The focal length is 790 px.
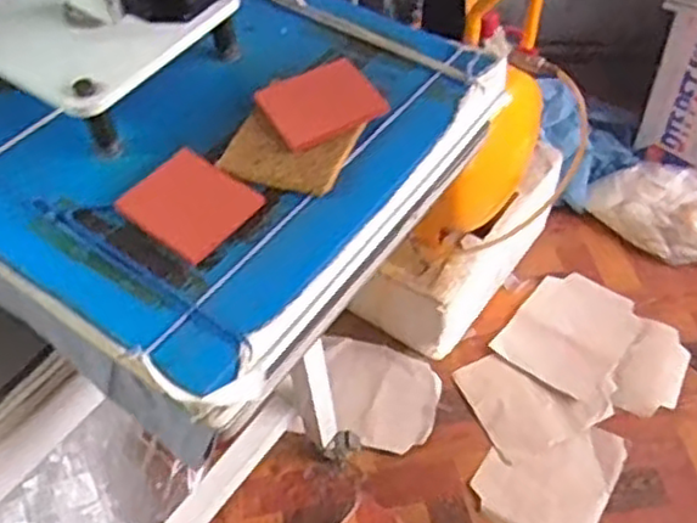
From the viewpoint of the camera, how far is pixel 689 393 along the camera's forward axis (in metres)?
1.56

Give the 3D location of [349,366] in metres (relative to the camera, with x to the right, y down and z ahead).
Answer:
(0.003, 0.212, 1.612)

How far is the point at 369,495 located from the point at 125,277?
98.1 cm

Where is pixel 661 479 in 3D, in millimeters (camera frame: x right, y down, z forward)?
(577, 402, 1467)

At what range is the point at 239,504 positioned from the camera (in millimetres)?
1476

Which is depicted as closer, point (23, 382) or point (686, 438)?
point (23, 382)

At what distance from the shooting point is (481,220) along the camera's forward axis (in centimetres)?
152.0

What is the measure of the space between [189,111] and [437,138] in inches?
9.02

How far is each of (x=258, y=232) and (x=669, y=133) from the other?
1483mm

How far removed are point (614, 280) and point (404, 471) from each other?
2.191 feet

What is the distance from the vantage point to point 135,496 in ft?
3.76

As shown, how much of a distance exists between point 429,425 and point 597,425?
32.1 cm

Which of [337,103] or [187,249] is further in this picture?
[337,103]

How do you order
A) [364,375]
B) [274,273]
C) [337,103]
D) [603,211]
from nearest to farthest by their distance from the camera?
[274,273] < [337,103] < [364,375] < [603,211]

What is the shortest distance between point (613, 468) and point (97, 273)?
1167 millimetres

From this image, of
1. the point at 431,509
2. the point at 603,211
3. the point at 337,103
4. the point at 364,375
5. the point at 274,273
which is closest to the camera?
the point at 274,273

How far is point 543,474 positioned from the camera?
1.47 metres

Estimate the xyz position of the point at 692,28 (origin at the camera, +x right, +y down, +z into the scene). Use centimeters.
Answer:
(68.8, -46.6, 156.0)

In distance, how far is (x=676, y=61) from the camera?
1660 millimetres

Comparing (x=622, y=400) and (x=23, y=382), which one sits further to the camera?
(x=622, y=400)

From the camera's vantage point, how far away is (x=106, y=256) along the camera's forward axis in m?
0.61

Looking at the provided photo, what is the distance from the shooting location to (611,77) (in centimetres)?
200.2

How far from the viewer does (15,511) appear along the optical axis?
3.392 feet
